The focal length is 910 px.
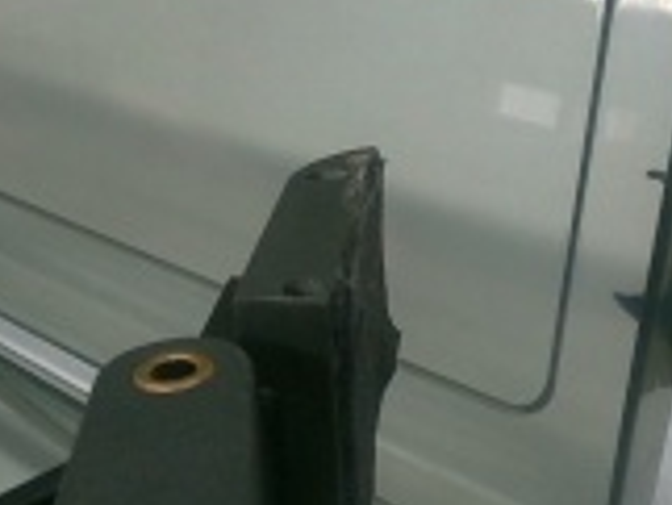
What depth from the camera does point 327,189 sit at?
9.4 cm

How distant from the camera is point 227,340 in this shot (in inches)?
3.08

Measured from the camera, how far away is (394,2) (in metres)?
0.10

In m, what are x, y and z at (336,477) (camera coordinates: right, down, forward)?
(0.000, 0.019, 0.078)

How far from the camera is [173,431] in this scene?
2.67 inches

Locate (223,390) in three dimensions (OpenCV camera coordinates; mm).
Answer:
(-8, 11, 72)

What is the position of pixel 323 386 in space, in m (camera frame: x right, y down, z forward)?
(-0.001, 0.011, 0.076)

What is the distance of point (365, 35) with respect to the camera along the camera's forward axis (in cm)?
10.7

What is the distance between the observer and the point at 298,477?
0.08 metres

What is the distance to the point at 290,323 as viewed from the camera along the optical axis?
7.5cm

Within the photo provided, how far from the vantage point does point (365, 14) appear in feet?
0.35

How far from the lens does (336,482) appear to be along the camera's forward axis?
78 millimetres
